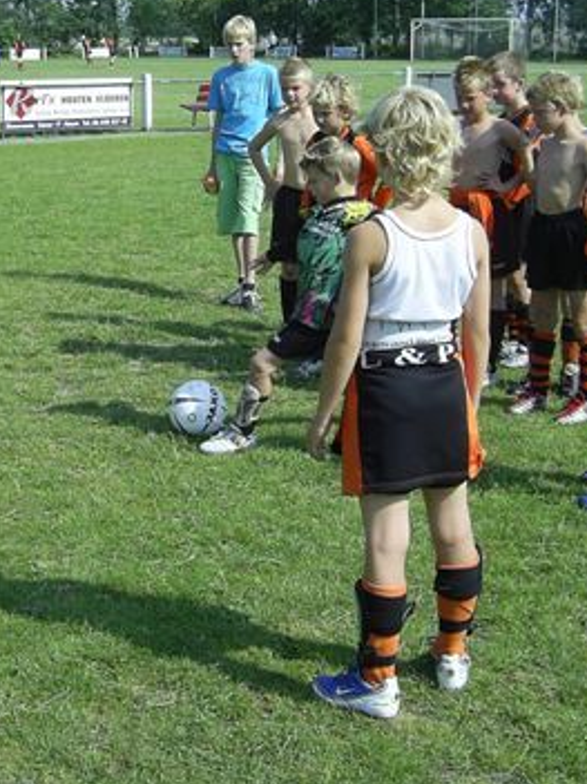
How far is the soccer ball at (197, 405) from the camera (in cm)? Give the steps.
Edges: (167, 409), (227, 409)
Actual span: about 29.6 cm
Apparent span = 227 - 167 = 60 px
Focal length: about 1210 px
Depth = focal length * actual span / apparent span = 1210 * 29.6 / 60 = 596.9 cm
